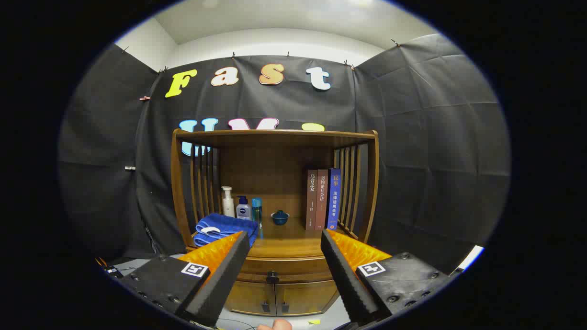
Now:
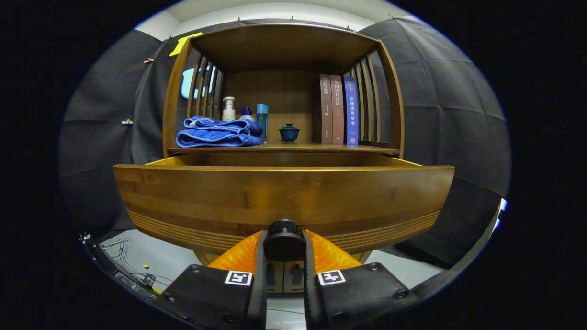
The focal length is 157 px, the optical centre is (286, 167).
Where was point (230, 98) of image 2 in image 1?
[227, 189]
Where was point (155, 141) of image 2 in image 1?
[159, 189]
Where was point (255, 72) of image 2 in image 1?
[249, 150]
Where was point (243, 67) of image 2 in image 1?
[237, 146]
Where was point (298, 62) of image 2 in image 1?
[289, 146]
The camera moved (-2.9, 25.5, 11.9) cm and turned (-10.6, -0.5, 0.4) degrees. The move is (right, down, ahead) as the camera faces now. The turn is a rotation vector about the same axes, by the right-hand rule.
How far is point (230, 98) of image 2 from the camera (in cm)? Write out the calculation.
Match in image 1: (227, 189)
Lens distortion: too large to triangulate
Estimated depth ≈ 45.5 cm
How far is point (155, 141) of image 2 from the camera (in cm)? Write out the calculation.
Match in image 1: (159, 189)
Lens distortion: too large to triangulate
Estimated depth ≈ 85.5 cm
